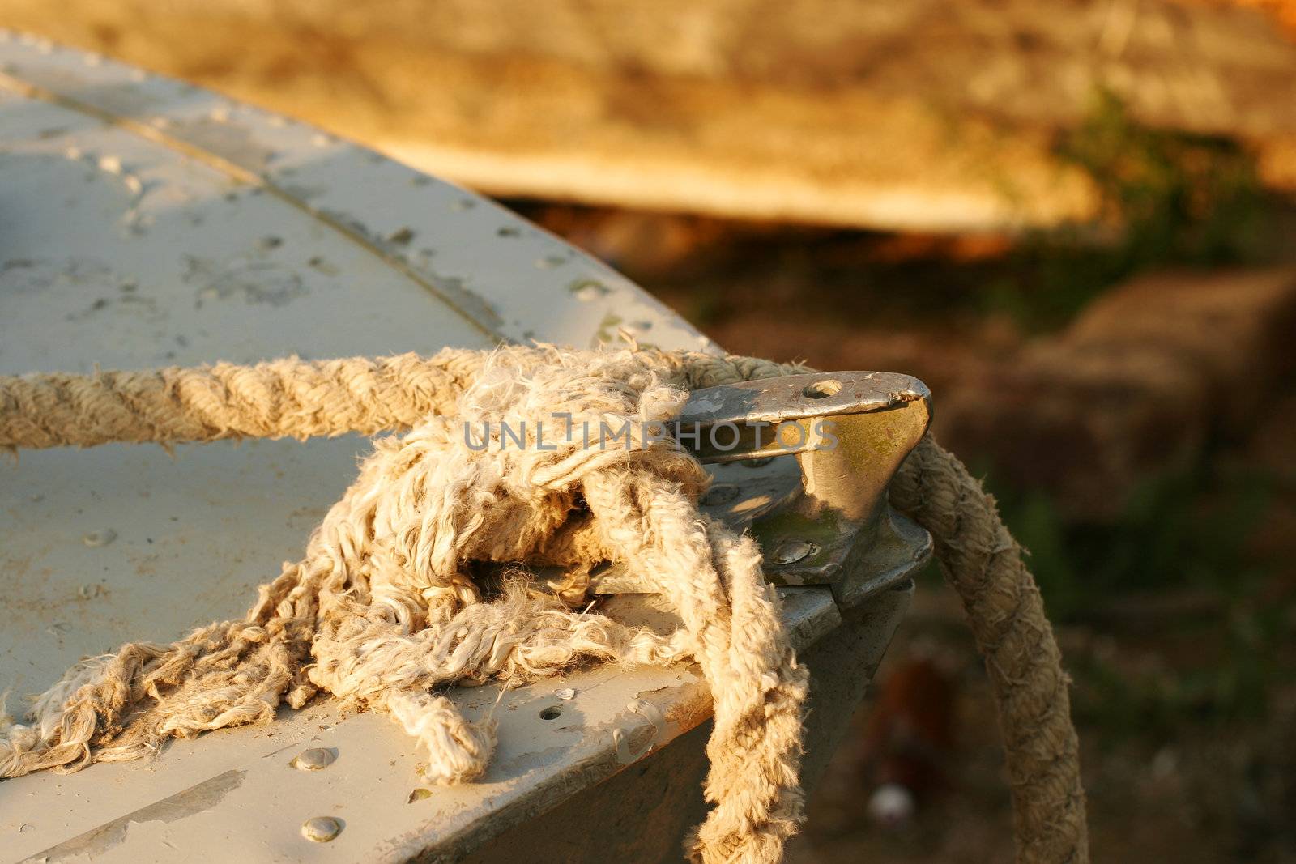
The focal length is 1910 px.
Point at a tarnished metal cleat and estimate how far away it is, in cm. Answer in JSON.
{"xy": [812, 486], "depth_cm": 54.0}
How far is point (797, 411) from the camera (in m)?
0.525
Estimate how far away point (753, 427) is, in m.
0.537
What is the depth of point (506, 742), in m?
0.488
